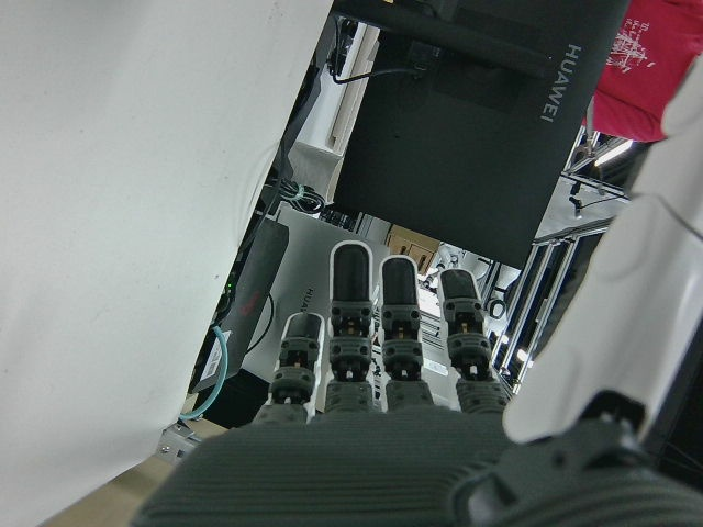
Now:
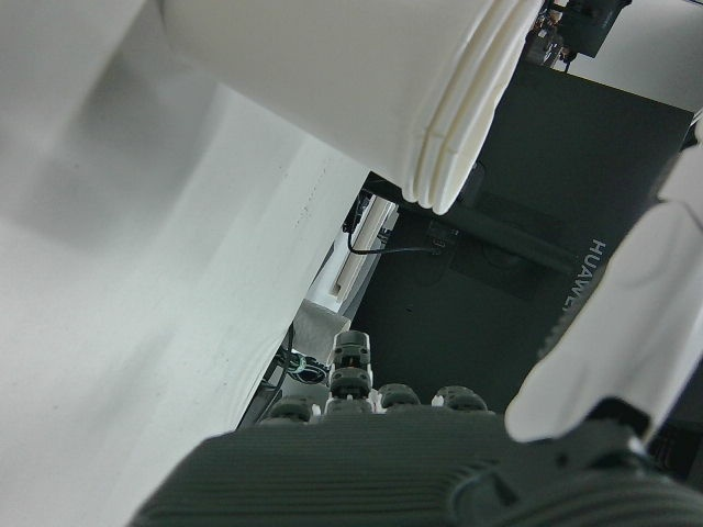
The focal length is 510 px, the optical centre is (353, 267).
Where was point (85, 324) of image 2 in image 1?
[92, 56]
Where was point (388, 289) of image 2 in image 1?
[375, 118]
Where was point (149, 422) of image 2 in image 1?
[163, 186]
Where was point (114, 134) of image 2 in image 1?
out of view
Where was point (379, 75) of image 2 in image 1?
out of view
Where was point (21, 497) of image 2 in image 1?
[69, 210]
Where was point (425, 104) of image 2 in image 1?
out of view
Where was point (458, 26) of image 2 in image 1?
out of view
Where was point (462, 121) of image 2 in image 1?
out of view
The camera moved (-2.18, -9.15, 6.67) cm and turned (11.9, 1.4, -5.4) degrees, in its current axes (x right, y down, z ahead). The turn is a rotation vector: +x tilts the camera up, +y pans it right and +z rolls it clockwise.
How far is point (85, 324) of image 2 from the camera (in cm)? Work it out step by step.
Same point in image 1: (92, 56)
Lens distortion: small
With the camera's turn undone = (92, 56) rotated by (-11.9, -1.4, 5.4) degrees = (109, 148)
Disparity in y = 148 − 324 = -176 px
Pixels from centre = 148 − 267 = -119 px
Depth = (focal length × move down − pixels from centre × move ahead) ÷ disparity = (510 × (-9.15) − (-119) × 6.67) ÷ (-176) = (-4666.5 − (-793.73)) ÷ (-176) = -3872.77 ÷ (-176) = 22.0 cm
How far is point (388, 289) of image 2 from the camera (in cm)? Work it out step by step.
Same point in image 1: (375, 118)
Lens distortion: small
With the camera's turn undone = (375, 118) rotated by (-11.9, -1.4, 5.4) degrees = (370, 230)
Disparity in y = 230 − 289 = -59 px
Pixels from centre = 230 − 267 = -37 px
Depth = (focal length × move down − pixels from centre × move ahead) ÷ disparity = (510 × (-9.15) − (-37) × 6.67) ÷ (-59) = (-4666.5 − (-246.79)) ÷ (-59) = -4419.71 ÷ (-59) = 74.9 cm
